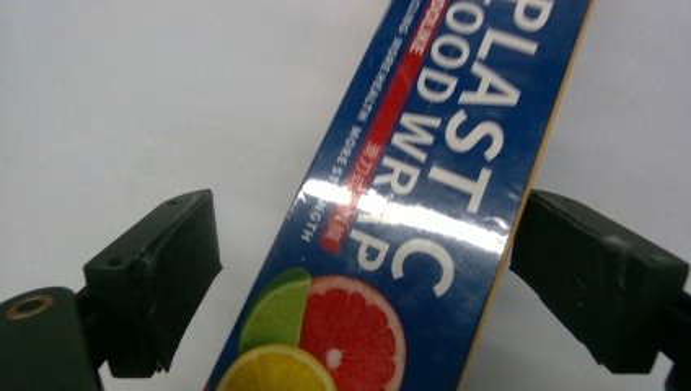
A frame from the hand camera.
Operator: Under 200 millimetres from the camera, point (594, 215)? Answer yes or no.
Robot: Yes.
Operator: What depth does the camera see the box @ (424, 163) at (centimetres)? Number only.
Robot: 8.7
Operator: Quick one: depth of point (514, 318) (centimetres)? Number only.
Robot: 12.5
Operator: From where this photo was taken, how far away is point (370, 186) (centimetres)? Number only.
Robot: 8.7
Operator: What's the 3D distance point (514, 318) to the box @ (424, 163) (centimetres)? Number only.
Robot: 7.6
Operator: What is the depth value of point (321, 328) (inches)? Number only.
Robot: 3.1
